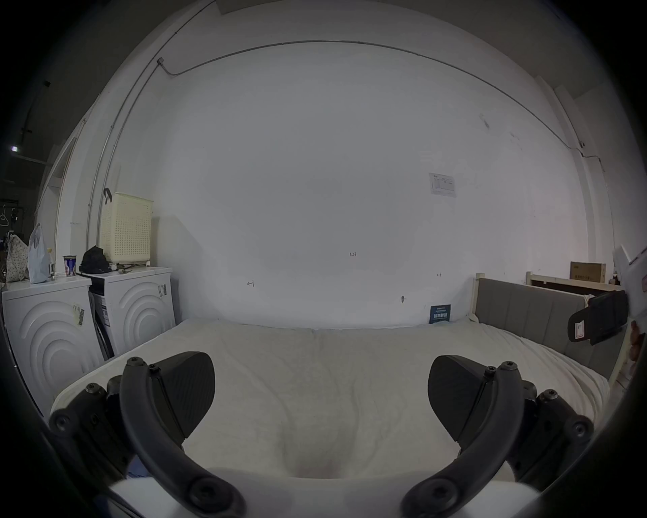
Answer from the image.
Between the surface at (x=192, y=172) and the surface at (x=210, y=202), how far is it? approximately 341 millimeters
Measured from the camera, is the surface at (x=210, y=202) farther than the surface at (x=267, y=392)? yes
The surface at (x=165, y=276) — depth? approximately 995 millimeters
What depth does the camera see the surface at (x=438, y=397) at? approximately 69 millimeters
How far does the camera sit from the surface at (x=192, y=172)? approximately 1150 millimeters
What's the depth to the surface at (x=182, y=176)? approximately 1152 millimeters
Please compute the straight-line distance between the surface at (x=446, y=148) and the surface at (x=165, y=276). approximately 2230 millimeters
